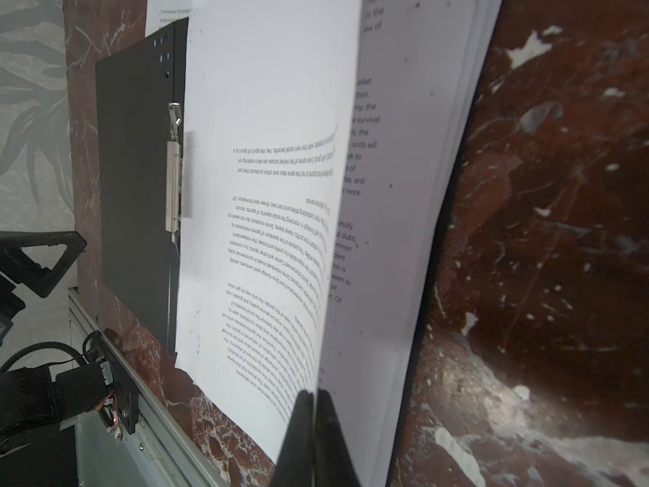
How much further away from here is the thin printed top sheet at [267, 202] than point [617, 321]? Answer in millimetres.
86
How much further away from here is point [350, 451] than the files at [398, 261]? Answer in millimetres.
26
How much further away from here is point [33, 145] than point [475, 138]? Answer in millimetres.
408
